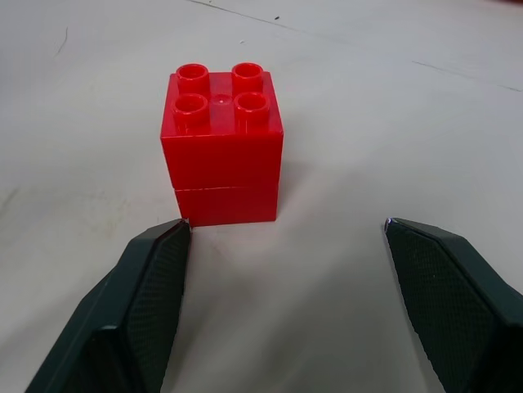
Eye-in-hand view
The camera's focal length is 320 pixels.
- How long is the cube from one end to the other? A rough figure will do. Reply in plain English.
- The real-world length of the cube comes to approximately 0.05 m.
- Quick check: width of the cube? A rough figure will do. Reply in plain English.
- The cube is approximately 0.03 m in width.
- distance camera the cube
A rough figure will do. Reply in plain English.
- The distance between the lens and the cube is 0.08 m.
